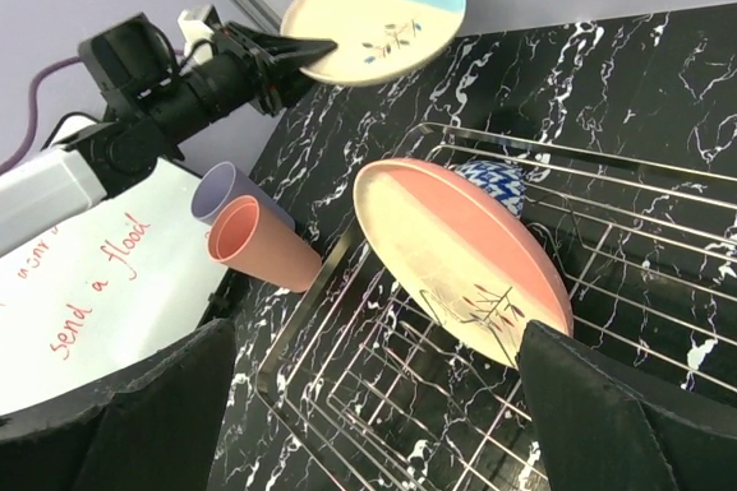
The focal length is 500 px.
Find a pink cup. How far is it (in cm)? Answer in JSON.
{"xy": [249, 239], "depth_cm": 55.1}
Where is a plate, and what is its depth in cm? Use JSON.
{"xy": [391, 12], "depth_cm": 55.3}
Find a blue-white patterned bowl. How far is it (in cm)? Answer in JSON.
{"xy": [498, 179], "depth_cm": 41.9}
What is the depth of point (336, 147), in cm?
75.4
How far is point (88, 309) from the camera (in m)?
0.683
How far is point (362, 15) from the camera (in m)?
0.560
